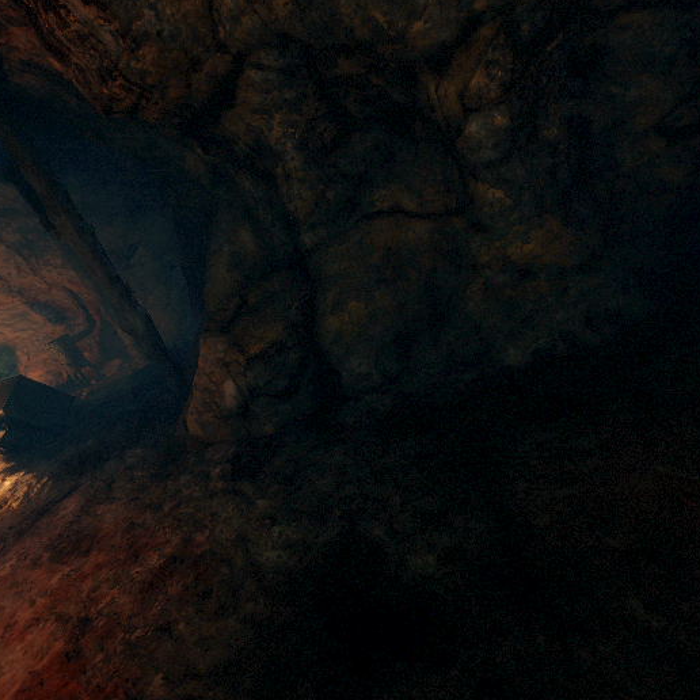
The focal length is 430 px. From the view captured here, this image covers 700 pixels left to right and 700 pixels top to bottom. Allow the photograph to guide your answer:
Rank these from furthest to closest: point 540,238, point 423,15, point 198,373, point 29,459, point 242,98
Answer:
1. point 29,459
2. point 198,373
3. point 242,98
4. point 540,238
5. point 423,15

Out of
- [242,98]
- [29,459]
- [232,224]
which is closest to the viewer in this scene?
[242,98]

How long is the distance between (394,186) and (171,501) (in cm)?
401

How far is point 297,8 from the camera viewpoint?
3687 mm

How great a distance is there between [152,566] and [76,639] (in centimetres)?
66

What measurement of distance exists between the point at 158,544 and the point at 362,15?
4650mm

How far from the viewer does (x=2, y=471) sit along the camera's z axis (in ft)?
24.5

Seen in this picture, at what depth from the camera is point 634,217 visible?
4.36m

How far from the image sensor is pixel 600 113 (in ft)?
13.5

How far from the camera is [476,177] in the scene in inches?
154

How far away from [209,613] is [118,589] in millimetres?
998

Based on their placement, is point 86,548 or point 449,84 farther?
point 86,548

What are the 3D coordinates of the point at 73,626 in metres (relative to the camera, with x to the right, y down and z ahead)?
(-2.13, 2.13, 3.28)

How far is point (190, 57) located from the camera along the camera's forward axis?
382cm

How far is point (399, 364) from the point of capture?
475cm

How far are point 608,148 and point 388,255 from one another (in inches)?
93.7

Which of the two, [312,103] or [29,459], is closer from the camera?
[312,103]

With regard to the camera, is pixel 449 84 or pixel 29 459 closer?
pixel 449 84

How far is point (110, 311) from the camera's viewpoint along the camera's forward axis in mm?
9384

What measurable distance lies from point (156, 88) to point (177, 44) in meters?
0.40

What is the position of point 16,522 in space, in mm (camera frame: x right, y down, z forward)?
(-4223, 2201, 5434)

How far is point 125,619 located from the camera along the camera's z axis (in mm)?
3107

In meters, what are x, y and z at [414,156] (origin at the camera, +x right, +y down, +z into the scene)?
(0.68, -2.03, 4.64)
